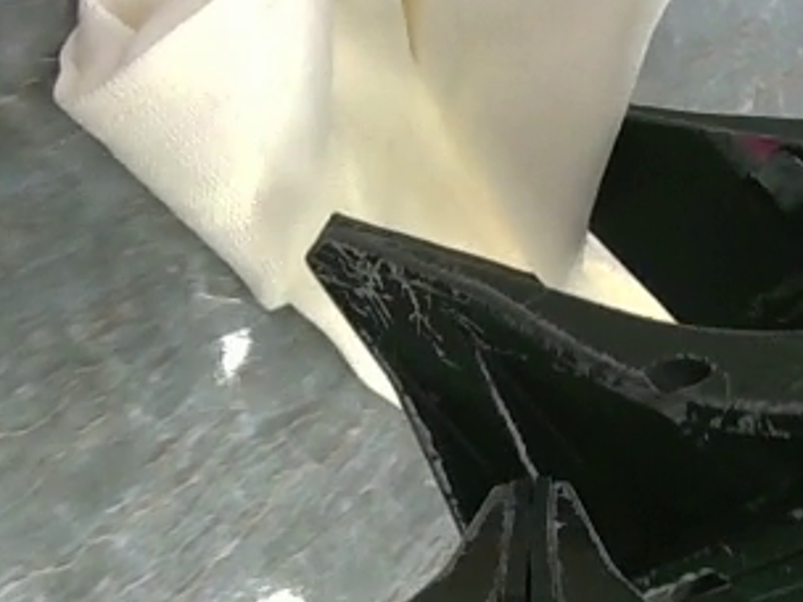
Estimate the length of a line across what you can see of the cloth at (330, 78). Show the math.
Real size ≈ 10.8 cm
Edges: (62, 53), (625, 106)
Apparent size = √((625 − 62)² + (106 − 53)²) = 565 px
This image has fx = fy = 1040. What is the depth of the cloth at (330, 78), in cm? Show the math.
Distance from the camera = focal length × real size ÷ apparent size = 1040 × 10.8 ÷ 565 = 19.9 cm
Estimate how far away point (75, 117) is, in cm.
19.6
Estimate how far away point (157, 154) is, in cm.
19.9
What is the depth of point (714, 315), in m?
0.232
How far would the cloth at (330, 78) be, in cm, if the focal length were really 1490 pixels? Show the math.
Distance from the camera = focal length × real size ÷ apparent size = 1490 × 10.8 ÷ 565 = 28.5 cm
